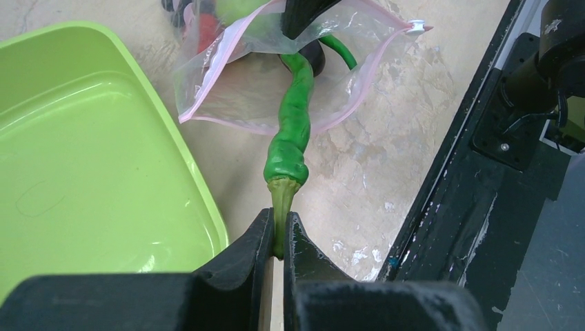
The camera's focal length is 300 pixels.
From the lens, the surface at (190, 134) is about three hundred seventy-two millimetres away.
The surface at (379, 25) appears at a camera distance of two hundred fifty-six millimetres.
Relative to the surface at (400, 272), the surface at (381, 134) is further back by fifty-four millimetres.
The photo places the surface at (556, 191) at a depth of three hundred forty-six millimetres.
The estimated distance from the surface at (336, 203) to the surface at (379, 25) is one hundred ninety millimetres.
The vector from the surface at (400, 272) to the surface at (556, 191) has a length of two hundred thirteen millimetres.
